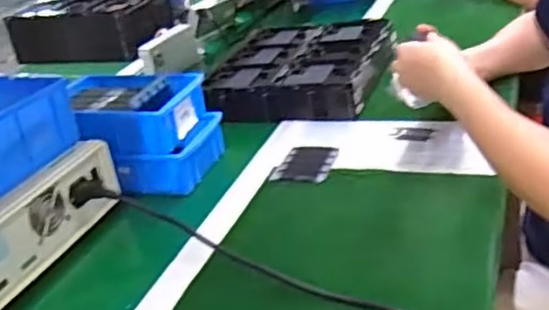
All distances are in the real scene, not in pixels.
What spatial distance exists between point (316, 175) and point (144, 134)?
0.746 ft

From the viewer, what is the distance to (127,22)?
140.8 cm

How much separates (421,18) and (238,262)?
106.5cm

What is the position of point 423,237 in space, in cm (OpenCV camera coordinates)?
(15.9, 8.8, 68.6)

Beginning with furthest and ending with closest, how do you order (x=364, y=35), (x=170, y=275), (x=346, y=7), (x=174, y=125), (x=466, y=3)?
(x=346, y=7) → (x=466, y=3) → (x=364, y=35) → (x=174, y=125) → (x=170, y=275)

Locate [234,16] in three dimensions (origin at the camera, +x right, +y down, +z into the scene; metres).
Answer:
(-0.096, -0.331, 1.542)

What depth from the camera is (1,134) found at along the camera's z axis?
2.362ft

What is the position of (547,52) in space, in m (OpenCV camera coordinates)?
(0.428, -0.160, 1.004)

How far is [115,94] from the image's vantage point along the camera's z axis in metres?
0.902

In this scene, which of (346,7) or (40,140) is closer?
(40,140)

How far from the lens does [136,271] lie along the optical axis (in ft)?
2.884

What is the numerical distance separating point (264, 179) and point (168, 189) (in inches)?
5.08

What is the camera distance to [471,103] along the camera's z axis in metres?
0.702

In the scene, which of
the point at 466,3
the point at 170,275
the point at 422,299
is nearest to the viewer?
the point at 422,299

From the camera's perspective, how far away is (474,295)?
599mm

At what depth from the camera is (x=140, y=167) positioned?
85.3 cm

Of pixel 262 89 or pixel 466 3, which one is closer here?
pixel 262 89

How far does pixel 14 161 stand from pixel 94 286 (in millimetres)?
193

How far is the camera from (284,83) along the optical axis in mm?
1034

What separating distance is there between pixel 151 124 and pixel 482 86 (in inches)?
15.91

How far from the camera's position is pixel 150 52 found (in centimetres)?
123.6

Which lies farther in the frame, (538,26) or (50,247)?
(538,26)

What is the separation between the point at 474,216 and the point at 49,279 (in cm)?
49.0
